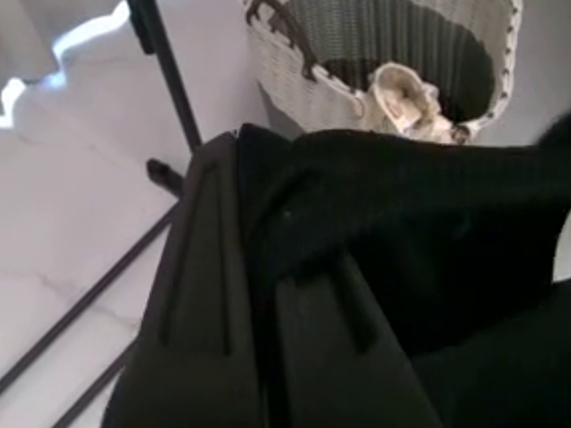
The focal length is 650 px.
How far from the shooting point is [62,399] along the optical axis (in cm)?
108.3

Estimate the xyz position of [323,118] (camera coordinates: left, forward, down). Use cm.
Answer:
(-4.8, 87.9, -12.9)

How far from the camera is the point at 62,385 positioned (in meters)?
1.098

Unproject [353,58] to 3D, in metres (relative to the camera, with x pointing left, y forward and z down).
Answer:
(-0.126, 1.250, -0.297)

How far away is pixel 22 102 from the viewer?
1.525 meters

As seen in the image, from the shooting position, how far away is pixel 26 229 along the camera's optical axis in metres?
1.300

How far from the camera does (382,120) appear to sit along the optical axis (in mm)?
756

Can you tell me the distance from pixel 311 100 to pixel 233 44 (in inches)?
29.93

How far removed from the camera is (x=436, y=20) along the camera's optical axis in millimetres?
1069

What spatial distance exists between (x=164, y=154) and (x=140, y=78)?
26.3 cm

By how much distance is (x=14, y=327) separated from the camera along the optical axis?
1170 mm

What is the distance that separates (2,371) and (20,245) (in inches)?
10.68

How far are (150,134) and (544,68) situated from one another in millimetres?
835

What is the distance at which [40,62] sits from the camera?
1.522 metres

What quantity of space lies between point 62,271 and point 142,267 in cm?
16.6

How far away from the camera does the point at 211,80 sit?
4.928 ft

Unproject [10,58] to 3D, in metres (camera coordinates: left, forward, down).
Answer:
(0.676, 1.494, -0.383)
